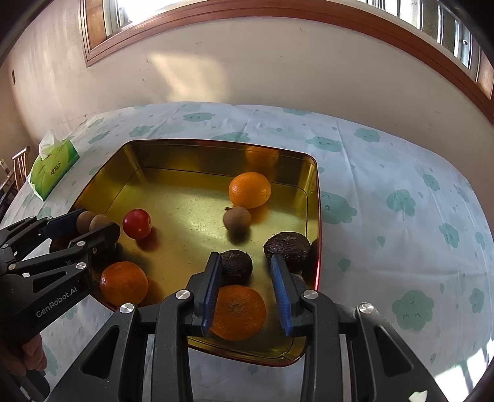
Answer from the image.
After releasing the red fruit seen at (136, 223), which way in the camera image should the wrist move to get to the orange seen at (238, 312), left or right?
right

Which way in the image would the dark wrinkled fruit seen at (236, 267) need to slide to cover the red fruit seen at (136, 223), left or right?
left

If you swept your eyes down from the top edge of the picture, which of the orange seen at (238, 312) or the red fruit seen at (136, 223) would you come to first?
the red fruit

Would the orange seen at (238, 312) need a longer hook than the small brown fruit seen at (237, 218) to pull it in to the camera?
no

